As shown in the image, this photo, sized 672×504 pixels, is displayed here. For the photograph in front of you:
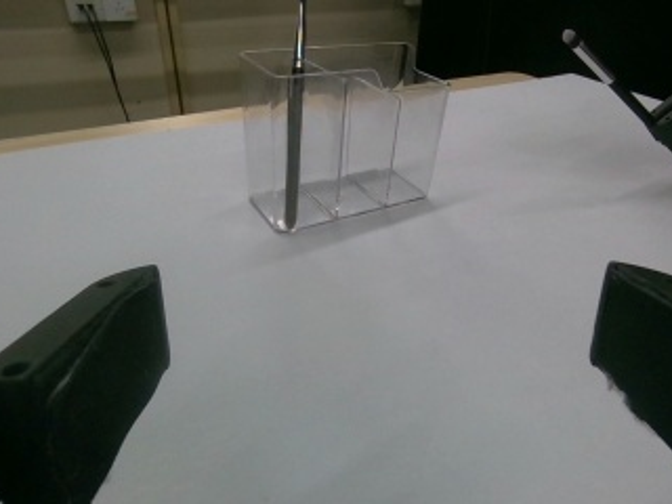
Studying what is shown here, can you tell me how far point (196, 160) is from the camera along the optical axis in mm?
380

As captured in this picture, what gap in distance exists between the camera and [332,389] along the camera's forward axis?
201mm

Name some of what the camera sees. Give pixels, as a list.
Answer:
- clear plastic organiser [341, 135]

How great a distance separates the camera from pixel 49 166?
14.00 inches

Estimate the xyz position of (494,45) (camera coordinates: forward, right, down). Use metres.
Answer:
(1.468, 0.513, -0.671)

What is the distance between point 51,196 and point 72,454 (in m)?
0.317

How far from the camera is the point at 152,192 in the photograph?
0.333 m

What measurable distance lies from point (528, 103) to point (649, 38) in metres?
0.763

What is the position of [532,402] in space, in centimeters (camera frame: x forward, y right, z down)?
(20.2, 8.7, 6.7)

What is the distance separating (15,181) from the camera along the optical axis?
335 mm

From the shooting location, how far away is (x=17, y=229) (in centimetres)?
28.6

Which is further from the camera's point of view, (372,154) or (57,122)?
(57,122)

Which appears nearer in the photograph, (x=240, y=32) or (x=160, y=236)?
(x=160, y=236)

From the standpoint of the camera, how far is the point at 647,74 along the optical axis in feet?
3.513

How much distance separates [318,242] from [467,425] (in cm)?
14.5

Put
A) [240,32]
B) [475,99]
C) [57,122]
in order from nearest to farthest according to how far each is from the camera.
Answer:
[475,99] → [57,122] → [240,32]

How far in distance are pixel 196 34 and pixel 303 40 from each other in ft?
4.282

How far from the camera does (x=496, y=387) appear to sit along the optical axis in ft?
0.680
